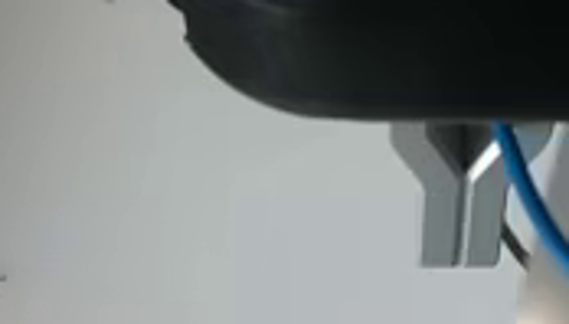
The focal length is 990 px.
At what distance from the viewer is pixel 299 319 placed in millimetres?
296

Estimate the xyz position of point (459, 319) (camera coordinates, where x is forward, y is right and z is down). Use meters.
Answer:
(0.272, 0.049, 0.044)

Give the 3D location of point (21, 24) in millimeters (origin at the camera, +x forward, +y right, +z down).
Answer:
(406, -103, -54)

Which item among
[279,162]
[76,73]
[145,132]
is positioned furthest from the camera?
[76,73]

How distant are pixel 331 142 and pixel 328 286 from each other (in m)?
0.048

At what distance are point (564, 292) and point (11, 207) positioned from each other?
20.5 centimetres

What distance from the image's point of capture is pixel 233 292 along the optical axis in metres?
0.311

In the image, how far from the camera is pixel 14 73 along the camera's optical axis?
15.60 inches

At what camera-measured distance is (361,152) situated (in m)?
0.309

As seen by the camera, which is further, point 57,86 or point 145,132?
point 57,86

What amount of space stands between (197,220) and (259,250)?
0.089 ft

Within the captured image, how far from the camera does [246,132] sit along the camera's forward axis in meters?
0.333

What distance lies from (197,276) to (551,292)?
0.115 meters

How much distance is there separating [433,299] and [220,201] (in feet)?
0.274

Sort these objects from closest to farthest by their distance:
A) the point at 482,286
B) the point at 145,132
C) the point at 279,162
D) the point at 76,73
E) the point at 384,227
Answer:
the point at 482,286, the point at 384,227, the point at 279,162, the point at 145,132, the point at 76,73

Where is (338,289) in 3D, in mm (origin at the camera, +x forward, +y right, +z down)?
(294, 16, 38)

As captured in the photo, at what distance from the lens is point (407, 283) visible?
284mm

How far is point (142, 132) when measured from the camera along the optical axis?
0.355m

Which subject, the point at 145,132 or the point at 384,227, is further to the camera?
the point at 145,132

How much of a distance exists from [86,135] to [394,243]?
0.132m

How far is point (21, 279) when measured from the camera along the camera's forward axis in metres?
0.354

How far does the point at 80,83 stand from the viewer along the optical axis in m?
0.378
